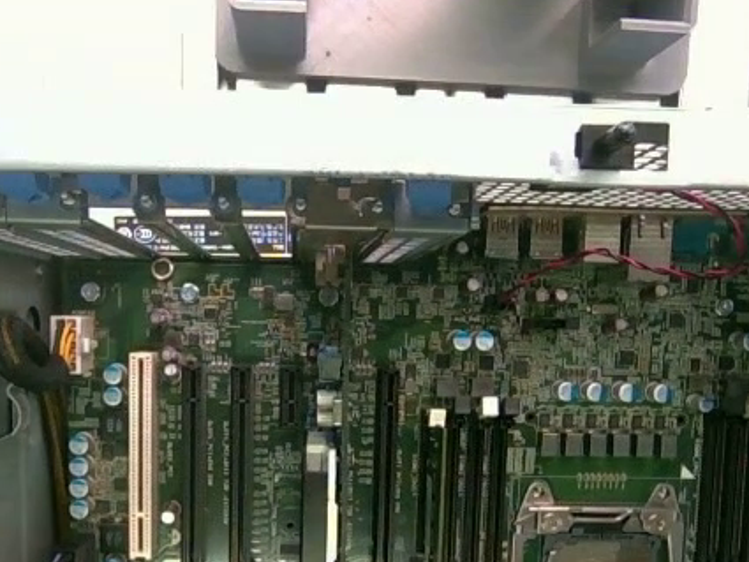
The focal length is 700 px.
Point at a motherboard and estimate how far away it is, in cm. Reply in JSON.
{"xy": [441, 411], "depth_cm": 27.8}
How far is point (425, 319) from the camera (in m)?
0.29
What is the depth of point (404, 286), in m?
0.29
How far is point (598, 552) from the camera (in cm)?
30.2
